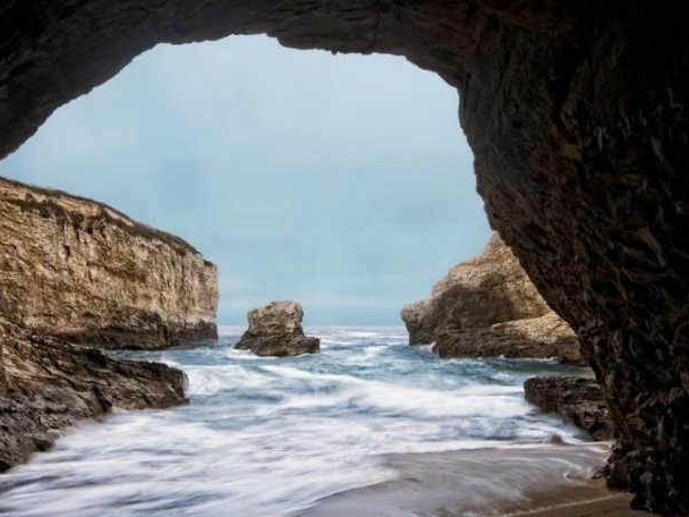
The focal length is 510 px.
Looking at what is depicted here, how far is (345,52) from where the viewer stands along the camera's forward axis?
4.06m

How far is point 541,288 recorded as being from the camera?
5.22 meters

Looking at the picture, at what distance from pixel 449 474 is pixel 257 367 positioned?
1221 centimetres

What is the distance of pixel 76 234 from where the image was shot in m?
24.6

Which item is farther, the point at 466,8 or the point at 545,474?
the point at 545,474

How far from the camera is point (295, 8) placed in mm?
3370

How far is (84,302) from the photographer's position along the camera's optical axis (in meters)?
24.3

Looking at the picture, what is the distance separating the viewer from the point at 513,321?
25853mm

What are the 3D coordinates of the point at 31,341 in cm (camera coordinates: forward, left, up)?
(879, 548, -146)

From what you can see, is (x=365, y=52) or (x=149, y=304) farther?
(x=149, y=304)

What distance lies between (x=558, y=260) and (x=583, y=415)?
15.7 feet

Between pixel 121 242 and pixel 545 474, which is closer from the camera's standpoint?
pixel 545 474

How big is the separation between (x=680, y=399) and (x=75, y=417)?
784 cm

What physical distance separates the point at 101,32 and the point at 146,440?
20.2ft

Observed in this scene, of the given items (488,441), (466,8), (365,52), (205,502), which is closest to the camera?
(466,8)

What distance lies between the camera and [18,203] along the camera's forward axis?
2241 centimetres

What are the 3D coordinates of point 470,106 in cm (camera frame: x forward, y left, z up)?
(424, -103, 125)

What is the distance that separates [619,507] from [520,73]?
11.6 ft

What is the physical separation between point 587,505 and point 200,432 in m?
5.92

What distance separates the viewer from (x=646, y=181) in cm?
262

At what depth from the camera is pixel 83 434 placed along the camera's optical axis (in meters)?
7.41

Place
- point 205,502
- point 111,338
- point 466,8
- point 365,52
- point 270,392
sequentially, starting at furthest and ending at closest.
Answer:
point 111,338, point 270,392, point 205,502, point 365,52, point 466,8

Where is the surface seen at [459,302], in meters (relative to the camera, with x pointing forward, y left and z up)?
(28.99, -6.45, -2.47)
